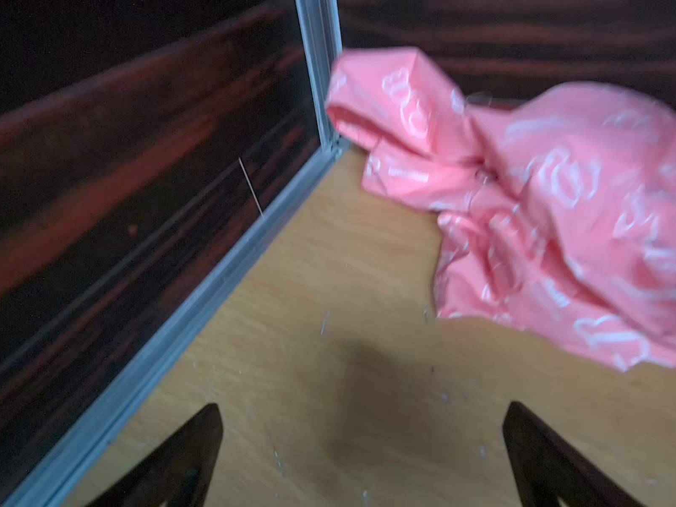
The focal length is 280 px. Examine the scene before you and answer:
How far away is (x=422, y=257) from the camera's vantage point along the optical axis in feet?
0.875

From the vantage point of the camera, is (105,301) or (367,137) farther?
(367,137)

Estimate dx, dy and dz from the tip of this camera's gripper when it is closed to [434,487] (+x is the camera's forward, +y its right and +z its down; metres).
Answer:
(0.065, 0.051, 0.075)

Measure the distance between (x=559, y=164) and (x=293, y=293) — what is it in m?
0.230

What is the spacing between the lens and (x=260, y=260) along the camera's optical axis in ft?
0.958

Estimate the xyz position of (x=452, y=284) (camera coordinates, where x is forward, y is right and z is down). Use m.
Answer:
(0.227, 0.094, 0.023)

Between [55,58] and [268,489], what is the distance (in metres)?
0.287

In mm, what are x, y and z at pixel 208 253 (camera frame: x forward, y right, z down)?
(329, -146, 0)

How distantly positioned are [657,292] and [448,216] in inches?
6.02

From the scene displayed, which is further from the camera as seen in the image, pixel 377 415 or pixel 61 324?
pixel 61 324

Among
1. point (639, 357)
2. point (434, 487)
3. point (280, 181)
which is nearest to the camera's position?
point (434, 487)

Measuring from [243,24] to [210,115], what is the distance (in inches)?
3.91

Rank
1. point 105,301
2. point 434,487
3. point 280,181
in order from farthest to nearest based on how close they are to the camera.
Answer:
point 280,181 → point 105,301 → point 434,487

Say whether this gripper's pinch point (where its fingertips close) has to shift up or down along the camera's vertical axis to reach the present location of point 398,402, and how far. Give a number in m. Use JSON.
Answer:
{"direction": "down", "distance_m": 0.044}

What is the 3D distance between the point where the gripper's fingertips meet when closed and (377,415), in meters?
0.108

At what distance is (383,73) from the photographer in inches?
11.22

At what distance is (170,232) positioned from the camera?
28.7 cm

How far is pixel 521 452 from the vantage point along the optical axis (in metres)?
0.080

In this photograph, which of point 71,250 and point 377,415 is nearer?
point 377,415

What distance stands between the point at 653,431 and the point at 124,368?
0.406 metres

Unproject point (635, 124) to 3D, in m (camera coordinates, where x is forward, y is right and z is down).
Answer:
(0.218, 0.241, -0.098)

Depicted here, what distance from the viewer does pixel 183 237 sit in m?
0.300

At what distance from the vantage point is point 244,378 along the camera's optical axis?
0.217 metres

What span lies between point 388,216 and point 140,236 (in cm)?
23.9

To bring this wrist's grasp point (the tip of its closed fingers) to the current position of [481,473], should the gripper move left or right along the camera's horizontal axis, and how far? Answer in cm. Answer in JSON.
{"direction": "right", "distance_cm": 7.9}

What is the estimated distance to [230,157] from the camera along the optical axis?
1.072 ft

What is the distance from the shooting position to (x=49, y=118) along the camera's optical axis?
0.636ft
